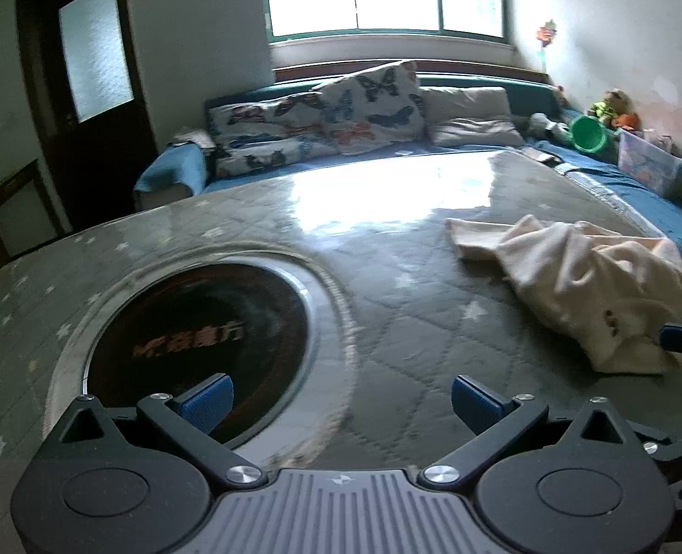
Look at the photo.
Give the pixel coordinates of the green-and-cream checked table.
The camera can't see the green-and-cream checked table from here.
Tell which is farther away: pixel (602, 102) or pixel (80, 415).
That's pixel (602, 102).
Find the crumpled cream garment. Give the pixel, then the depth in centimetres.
(584, 284), 21.2 centimeters
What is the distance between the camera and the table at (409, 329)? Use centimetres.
Looks like 25.8 centimeters.
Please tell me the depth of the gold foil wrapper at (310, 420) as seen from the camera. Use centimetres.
No gold foil wrapper in view, so I can't say.
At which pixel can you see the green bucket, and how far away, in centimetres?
(590, 132), 150.4 centimeters
